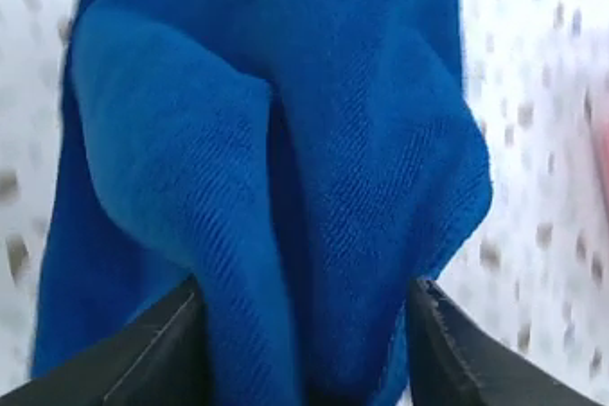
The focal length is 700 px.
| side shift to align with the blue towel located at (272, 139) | left by 0.008 m |
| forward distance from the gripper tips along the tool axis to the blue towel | 0.023 m |
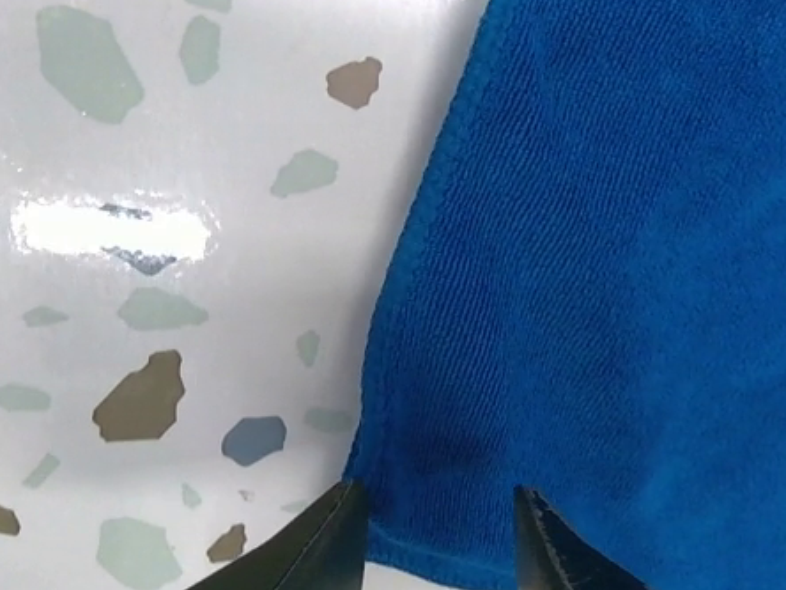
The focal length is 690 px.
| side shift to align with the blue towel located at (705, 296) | right by 0.063 m |
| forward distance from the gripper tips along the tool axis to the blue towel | 0.044 m |
